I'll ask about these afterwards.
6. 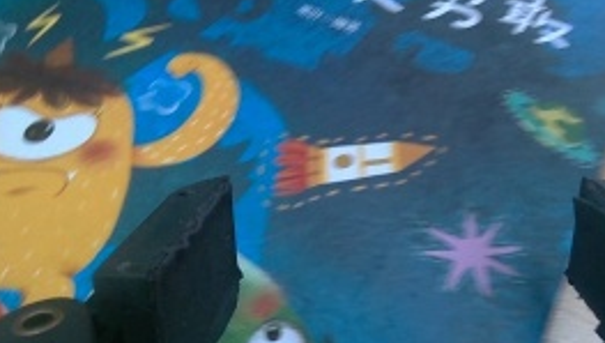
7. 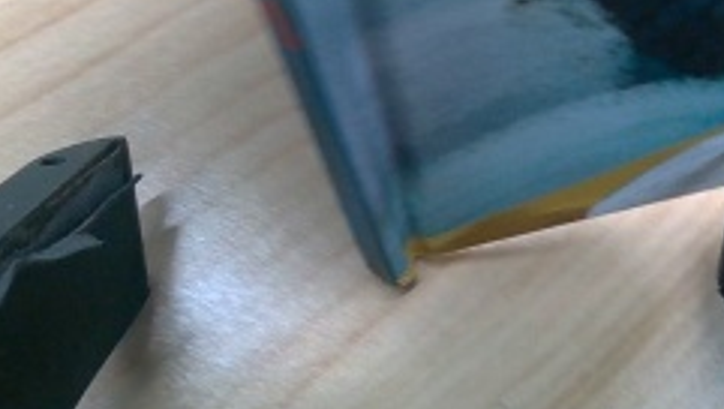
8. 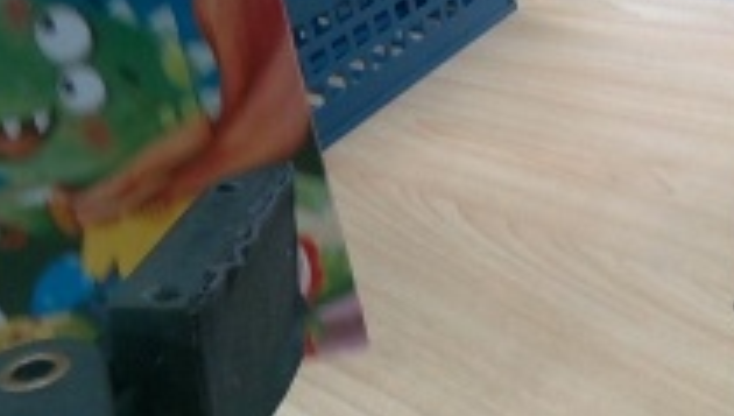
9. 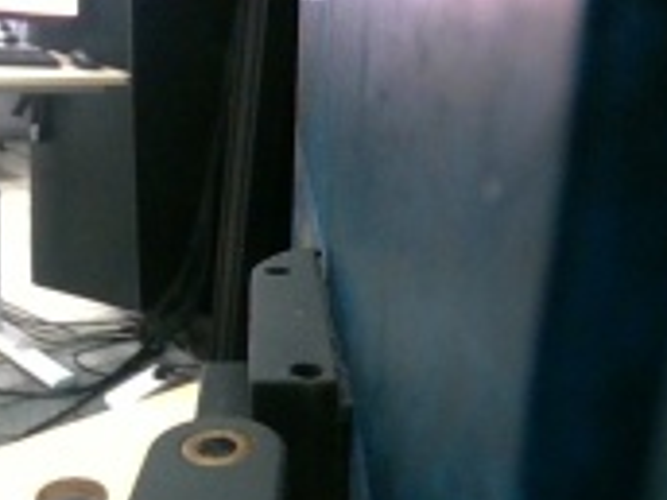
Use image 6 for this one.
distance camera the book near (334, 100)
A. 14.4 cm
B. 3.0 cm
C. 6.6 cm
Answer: A
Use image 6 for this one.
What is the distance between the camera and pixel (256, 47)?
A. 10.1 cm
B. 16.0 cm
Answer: B
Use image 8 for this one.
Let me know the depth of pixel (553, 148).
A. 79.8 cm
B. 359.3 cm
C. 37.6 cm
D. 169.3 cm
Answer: C
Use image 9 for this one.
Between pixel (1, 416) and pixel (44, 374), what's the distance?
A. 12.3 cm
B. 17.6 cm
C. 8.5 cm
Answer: B
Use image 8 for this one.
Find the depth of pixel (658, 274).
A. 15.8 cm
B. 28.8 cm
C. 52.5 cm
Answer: B
